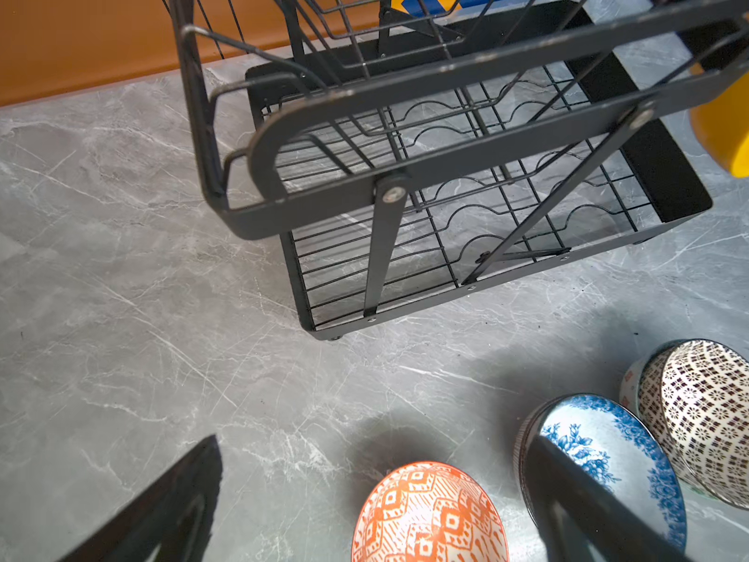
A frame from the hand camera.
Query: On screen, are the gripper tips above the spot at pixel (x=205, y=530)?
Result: yes
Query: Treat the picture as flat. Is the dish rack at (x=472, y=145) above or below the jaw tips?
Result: above
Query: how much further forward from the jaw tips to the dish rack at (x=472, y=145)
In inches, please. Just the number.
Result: 1.7
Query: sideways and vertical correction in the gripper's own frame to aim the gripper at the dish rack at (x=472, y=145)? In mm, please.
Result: 32 to the right / 77 up
